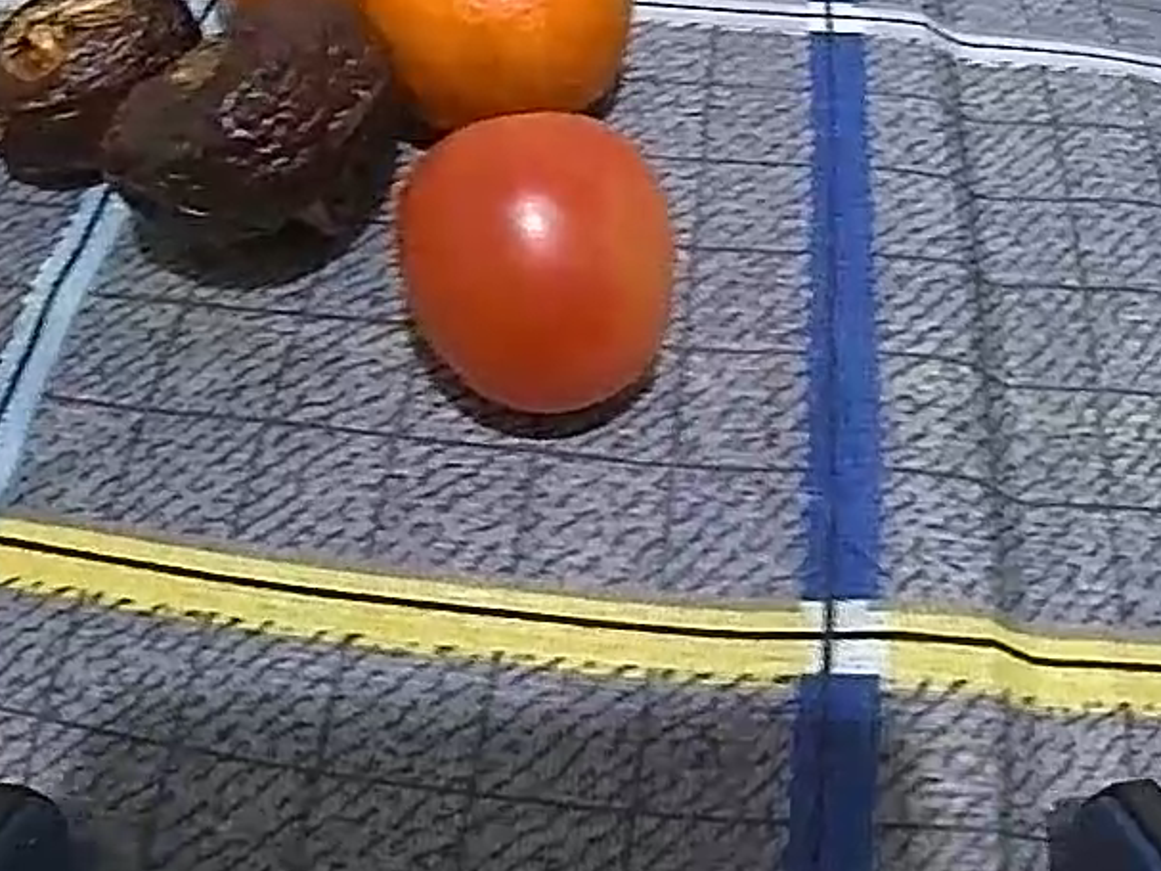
[request] How wide should I open the fingers to get around the red tomato?
[reply] 3.1 cm.
[request] Depth-wise, which is further back, the plaid cloth or the red tomato?
[reply] The plaid cloth.
